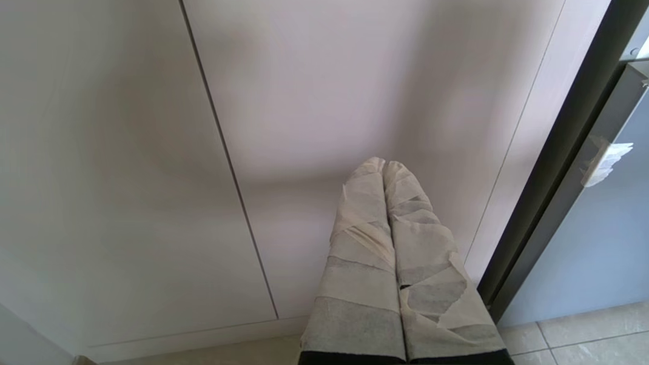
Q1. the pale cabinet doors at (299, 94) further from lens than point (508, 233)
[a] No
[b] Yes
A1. a

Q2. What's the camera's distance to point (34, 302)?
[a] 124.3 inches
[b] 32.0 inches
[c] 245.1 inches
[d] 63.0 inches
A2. b

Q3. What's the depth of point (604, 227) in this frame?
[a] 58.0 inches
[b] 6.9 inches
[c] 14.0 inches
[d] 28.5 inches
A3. d

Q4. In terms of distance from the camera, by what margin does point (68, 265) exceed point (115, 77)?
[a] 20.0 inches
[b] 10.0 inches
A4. b

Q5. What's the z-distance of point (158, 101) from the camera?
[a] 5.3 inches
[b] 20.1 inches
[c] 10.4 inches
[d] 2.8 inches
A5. b

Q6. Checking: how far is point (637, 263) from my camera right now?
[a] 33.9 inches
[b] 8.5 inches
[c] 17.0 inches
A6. a

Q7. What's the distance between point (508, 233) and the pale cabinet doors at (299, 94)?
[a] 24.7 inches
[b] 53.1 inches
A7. a

